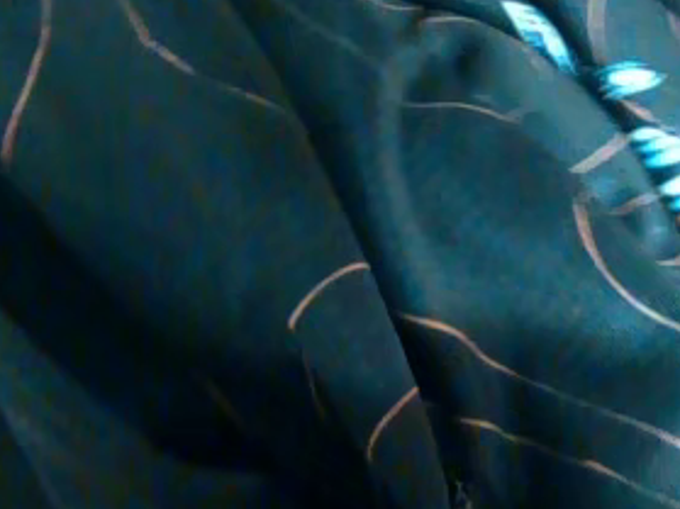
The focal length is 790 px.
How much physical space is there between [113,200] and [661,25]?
0.096 meters

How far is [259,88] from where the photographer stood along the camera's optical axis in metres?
0.116

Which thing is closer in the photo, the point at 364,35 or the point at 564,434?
the point at 564,434

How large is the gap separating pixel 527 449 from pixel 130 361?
54mm

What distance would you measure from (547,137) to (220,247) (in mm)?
54

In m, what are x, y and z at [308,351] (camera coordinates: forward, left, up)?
(0.102, 0.004, -0.012)

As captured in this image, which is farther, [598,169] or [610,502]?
[598,169]

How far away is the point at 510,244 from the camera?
110 mm

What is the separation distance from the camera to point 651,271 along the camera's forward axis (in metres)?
0.111

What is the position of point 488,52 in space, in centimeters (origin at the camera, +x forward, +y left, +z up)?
(12.9, -2.5, 3.3)

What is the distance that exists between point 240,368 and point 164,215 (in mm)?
23

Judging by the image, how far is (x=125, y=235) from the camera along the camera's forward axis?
110 millimetres

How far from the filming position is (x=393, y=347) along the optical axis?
101mm

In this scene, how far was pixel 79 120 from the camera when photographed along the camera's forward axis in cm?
11.5

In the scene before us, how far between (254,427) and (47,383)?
2.6 centimetres

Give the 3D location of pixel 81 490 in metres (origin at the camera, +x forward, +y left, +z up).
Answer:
(0.100, 0.031, -0.029)

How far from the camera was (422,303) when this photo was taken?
10.6 cm

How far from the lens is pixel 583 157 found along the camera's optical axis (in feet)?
0.400

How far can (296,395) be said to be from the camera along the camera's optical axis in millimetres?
103

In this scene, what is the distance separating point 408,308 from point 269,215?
0.022 m
